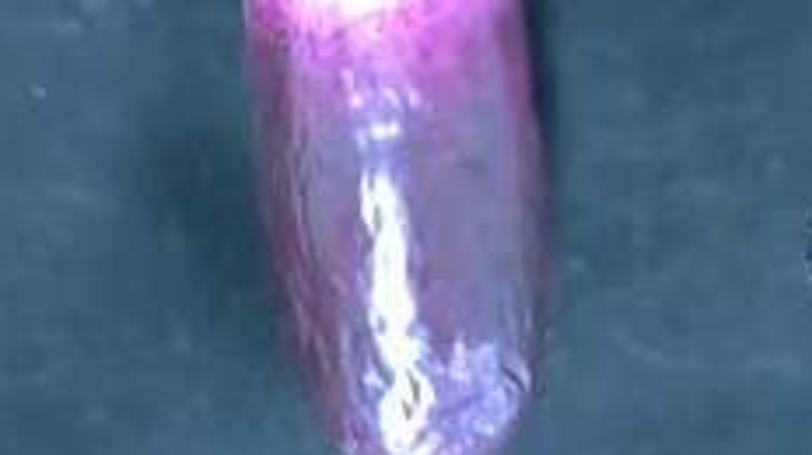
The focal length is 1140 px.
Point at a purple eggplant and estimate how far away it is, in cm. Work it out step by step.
Position in the image: (397, 159)
Endpoints: (249, 68), (528, 42)
Apparent span = √((528 − 249)² + (68 − 42)²) = 280 px
Actual span ≈ 3.8 cm
Depth = focal length × actual span / apparent span = 1140 × 3.8 / 280 = 15.5 cm
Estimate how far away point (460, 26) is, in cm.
14.7
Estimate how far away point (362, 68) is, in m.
0.149
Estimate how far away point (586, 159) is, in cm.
20.2
